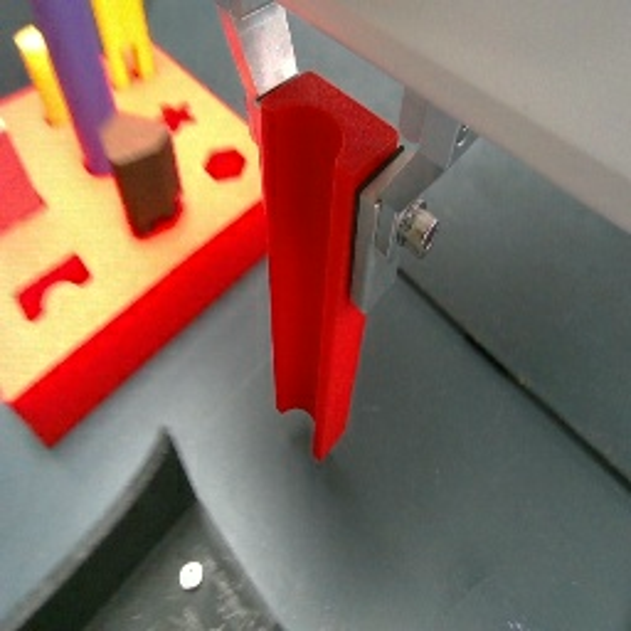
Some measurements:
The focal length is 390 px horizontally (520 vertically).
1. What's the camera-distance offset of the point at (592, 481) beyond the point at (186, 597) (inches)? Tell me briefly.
1.9 inches farther.
